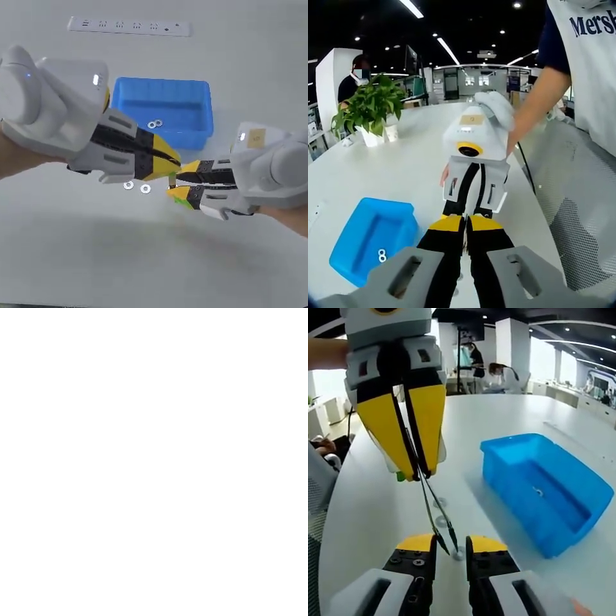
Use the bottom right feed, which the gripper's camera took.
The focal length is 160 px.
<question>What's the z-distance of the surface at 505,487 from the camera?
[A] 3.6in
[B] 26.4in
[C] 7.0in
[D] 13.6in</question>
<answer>C</answer>
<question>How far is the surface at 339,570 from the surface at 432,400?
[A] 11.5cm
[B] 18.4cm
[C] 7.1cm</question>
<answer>B</answer>
